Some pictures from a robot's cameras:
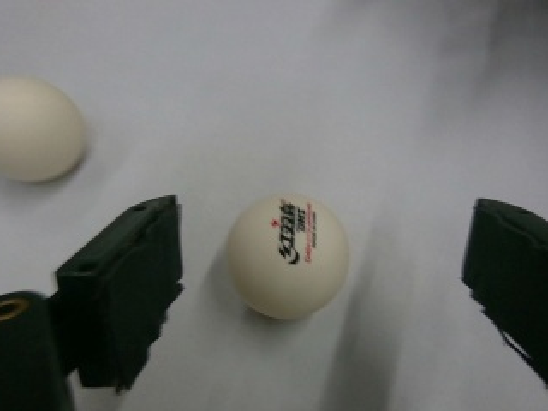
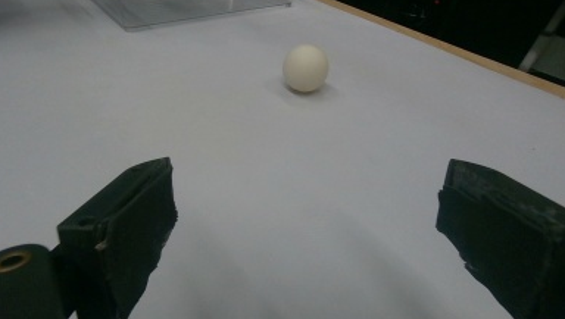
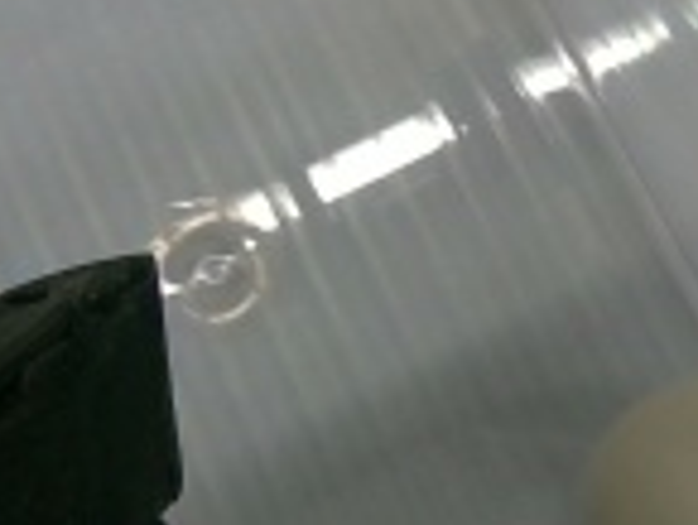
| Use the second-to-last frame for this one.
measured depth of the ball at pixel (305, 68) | 26.0cm |
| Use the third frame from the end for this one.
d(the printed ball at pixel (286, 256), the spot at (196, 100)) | 11.4cm |
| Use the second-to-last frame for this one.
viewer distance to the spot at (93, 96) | 24.7cm |
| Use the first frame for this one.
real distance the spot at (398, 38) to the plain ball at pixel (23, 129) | 18.9cm |
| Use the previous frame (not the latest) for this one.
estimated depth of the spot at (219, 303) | 13.9cm |
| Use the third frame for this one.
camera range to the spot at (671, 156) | 18.7cm |
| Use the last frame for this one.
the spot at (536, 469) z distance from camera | 18.0cm |
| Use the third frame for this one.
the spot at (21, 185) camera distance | 20.8cm |
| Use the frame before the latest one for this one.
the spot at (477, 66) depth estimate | 37.1cm |
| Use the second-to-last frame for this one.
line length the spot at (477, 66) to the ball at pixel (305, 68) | 23.5cm |
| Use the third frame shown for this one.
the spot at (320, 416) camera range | 18.9cm |
